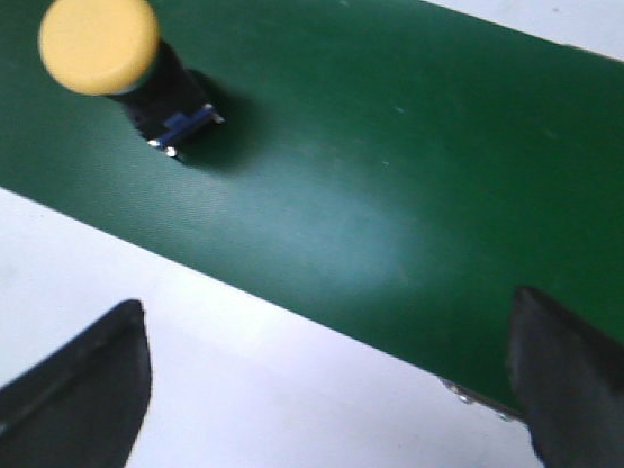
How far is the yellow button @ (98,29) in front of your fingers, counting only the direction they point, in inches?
roughly 2.8in

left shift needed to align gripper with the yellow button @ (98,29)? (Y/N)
Y

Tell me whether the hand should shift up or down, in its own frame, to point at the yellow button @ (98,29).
up

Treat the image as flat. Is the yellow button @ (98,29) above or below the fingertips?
above

